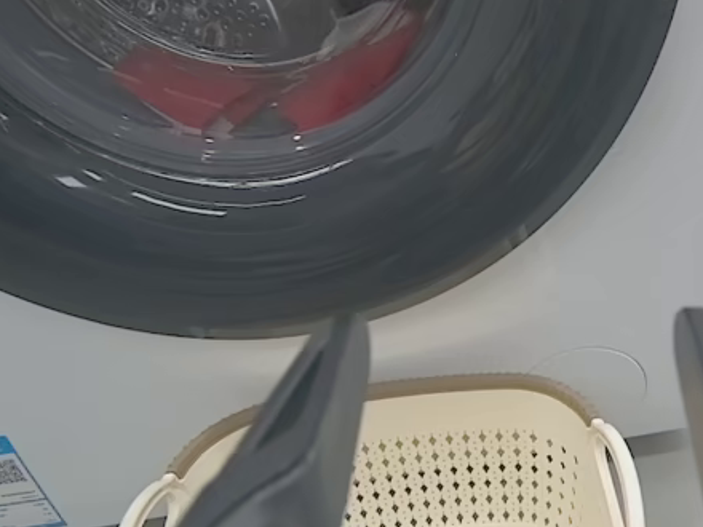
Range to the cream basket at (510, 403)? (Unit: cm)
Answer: 55.3 centimeters or so.
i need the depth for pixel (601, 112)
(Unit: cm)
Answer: It's about 41.5 centimeters away.
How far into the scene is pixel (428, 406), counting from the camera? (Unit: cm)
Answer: Depth: 57.0 centimeters.
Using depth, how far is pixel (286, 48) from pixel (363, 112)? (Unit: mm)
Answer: Looks like 71 millimeters.
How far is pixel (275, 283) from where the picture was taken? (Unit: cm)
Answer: Pixel (275, 283) sits about 48.2 centimeters away.
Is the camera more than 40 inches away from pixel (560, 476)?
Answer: No.
